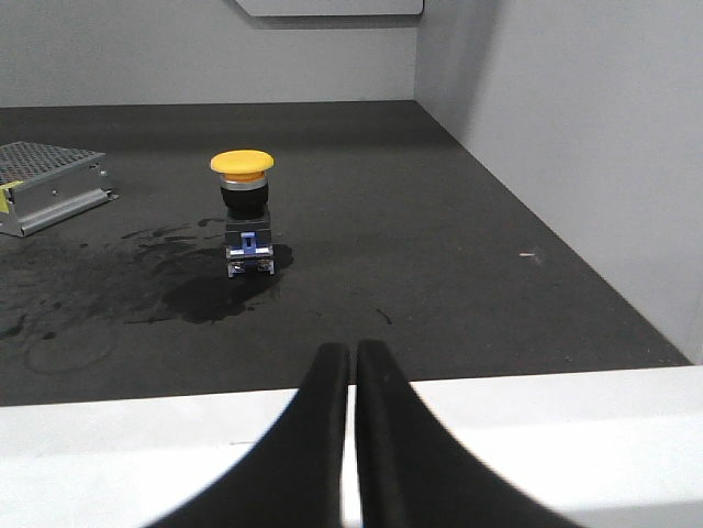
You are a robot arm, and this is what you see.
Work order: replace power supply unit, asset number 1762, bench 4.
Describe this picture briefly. A push button with a round yellow cap stands on a dark, stained surface near a perforated metal box, with the dark tips of a gripper in the foreground.
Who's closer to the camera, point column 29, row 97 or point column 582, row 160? Point column 582, row 160.
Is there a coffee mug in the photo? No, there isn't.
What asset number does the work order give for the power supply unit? The asset number is 1762.
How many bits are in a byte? Eight bits
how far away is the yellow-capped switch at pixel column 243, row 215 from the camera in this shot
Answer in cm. 34.0 centimetres.
